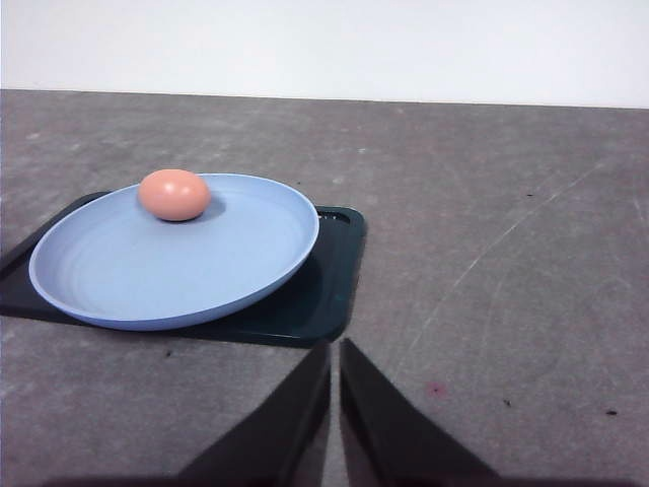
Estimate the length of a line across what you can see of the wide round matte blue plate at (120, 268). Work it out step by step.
True size ≈ 18.6 cm
Edge pixels: (29, 275), (317, 231)
Apparent size = √((317 - 29)² + (275 - 231)²) = 291 px
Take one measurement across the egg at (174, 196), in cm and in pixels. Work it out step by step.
True size ≈ 4.2 cm
Edge pixels: (174, 169), (174, 220)
Apparent size = 220 - 169 = 51 px
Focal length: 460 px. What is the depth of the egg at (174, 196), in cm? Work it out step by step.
Distance = focal length · true size / apparent size = 460 · 4.2 / 51 = 37.9 cm
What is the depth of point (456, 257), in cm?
35.6
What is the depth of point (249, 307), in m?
0.303
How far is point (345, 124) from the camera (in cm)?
61.5
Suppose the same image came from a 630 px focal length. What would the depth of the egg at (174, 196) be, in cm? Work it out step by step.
Distance = focal length · true size / apparent size = 630 · 4.2 / 51 = 51.9 cm
